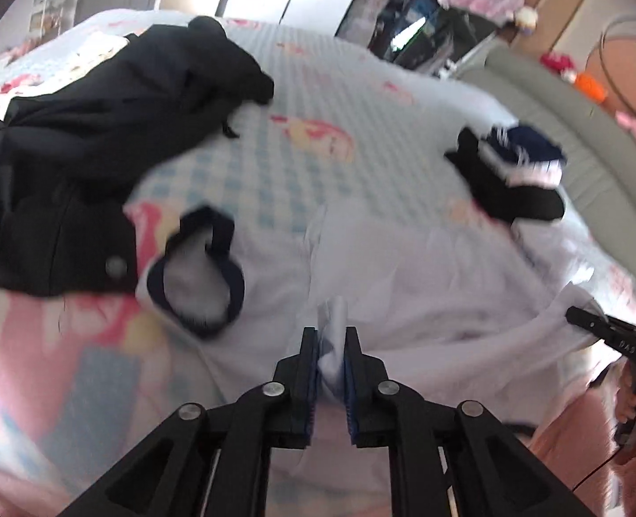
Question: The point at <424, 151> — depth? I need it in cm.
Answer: 48.4

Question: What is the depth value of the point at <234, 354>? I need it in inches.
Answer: 5.5

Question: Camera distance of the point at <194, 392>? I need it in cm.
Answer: 11.6

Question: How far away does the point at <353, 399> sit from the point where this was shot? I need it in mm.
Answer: 73

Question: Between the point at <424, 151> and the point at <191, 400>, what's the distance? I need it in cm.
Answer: 54.1

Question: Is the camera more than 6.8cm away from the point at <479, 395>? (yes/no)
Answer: Yes

